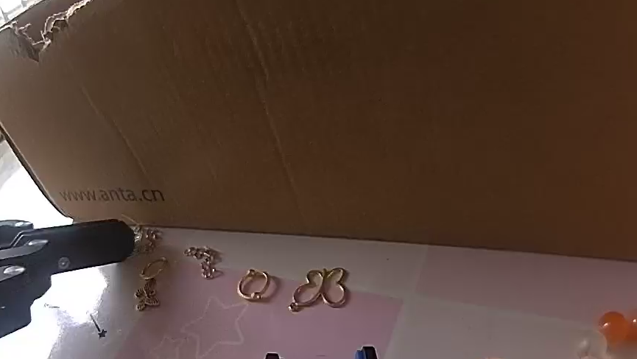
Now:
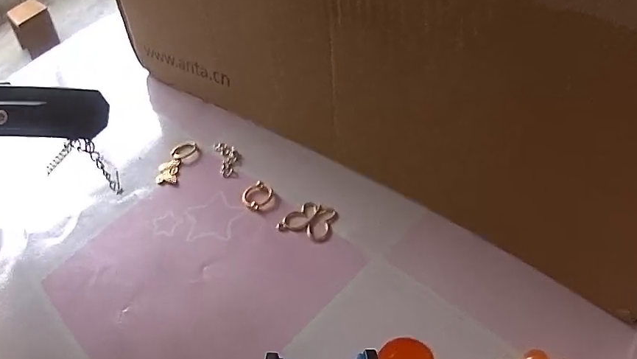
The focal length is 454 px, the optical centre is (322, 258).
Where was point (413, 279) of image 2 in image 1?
[455, 302]
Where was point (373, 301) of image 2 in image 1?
[427, 341]
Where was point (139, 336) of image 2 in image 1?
out of view
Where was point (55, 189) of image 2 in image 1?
[31, 354]
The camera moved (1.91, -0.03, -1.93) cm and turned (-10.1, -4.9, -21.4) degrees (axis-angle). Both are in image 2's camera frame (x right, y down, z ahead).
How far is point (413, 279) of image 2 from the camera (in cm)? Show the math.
Match in image 1: (455, 302)
Lens distortion: small
With the camera's turn undone = (455, 302) rotated by (10.1, 4.9, 21.4) degrees = (485, 277)
Shift in x = 485 - 413 = 72 px
Pixels from centre = 485 - 322 = 163 px
Depth = (focal length * move right - pixels from centre * move ahead) / shift = (454 * 1.91 - 163 * (-1.93)) / 72 = (867.14 - (-314.59)) / 72 = 1181.73 / 72 = 16.4 cm
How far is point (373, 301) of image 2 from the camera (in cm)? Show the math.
Match in image 1: (427, 341)
Lens distortion: small
With the camera's turn undone = (427, 341) rotated by (10.1, 4.9, 21.4) degrees = (442, 302)
Shift in x = 442 - 373 = 69 px
Pixels from centre = 442 - 322 = 120 px
Depth = (focal length * move right - pixels from centre * move ahead) / shift = (454 * 1.91 - 120 * (-1.93)) / 69 = (867.14 - (-231.6)) / 69 = 1098.74 / 69 = 15.9 cm
